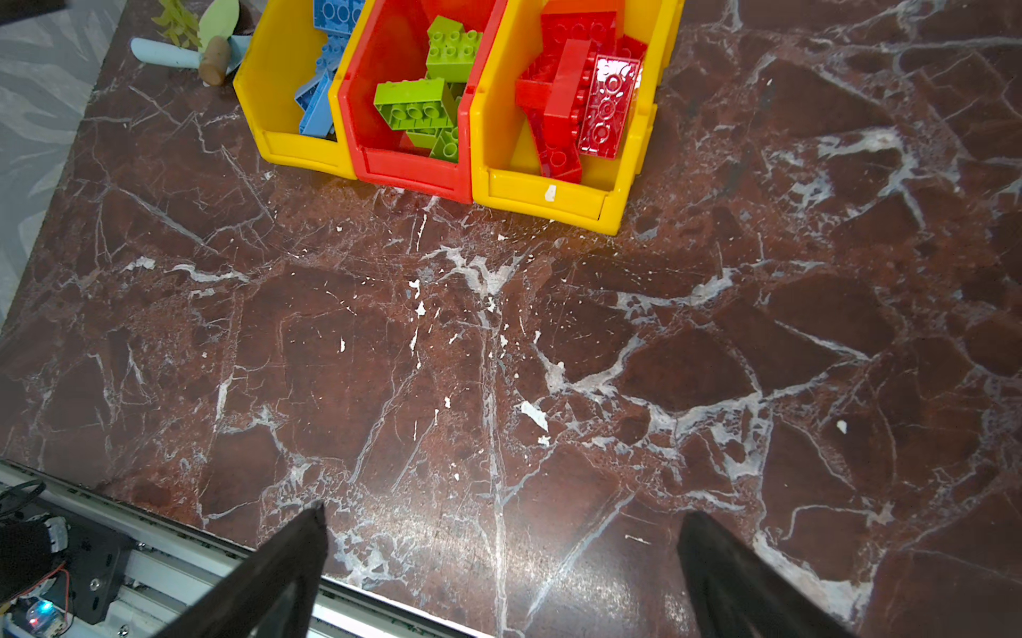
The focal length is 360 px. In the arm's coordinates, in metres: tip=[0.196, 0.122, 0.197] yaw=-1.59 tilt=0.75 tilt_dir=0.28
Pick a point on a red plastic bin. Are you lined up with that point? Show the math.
Red plastic bin: pixel (388, 58)
Where the gripper would land if lowered straight down: (559, 453)
Gap right in the picture ≈ -0.130 m
Gap up in the picture ≈ 0.314 m
Picture right, in the arm's axes = (cos(yaw), sin(yaw)) = (cos(-1.59), sin(-1.59)) = (-0.019, -1.000)
Picture up, in the arm's axes = (-sin(yaw), cos(yaw)) = (1.000, -0.019)
Move = gap right × picture right + gap up × picture up = -0.130 × (-0.019, -1.000) + 0.314 × (1.000, -0.019) = (0.316, 0.124) m
New position = tip + move = (0.196, 0.122) + (0.316, 0.124) = (0.512, 0.246) m
Length of the move = √(0.316² + 0.124²) = 0.339 m
Lined up (within 0.02 m)? 0.339 ≥ 0.02, so no
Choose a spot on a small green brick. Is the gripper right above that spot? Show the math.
Small green brick: pixel (413, 102)
Where the gripper would land if lowered straight down: (559, 453)
Gap right in the picture ≈ -0.107 m
Gap up in the picture ≈ 0.270 m
Picture right, in the arm's axes = (cos(yaw), sin(yaw)) = (cos(-1.59), sin(-1.59)) = (-0.019, -1.000)
Picture up, in the arm's axes = (-sin(yaw), cos(yaw)) = (1.000, -0.019)
Move = gap right × picture right + gap up × picture up = -0.107 × (-0.019, -1.000) + 0.270 × (1.000, -0.019) = (0.272, 0.102) m
New position = tip + move = (0.196, 0.122) + (0.272, 0.102) = (0.468, 0.224) m
Length of the move = √(0.272² + 0.102²) = 0.290 m
Lined up (within 0.02 m)? 0.290 ≥ 0.02, so no
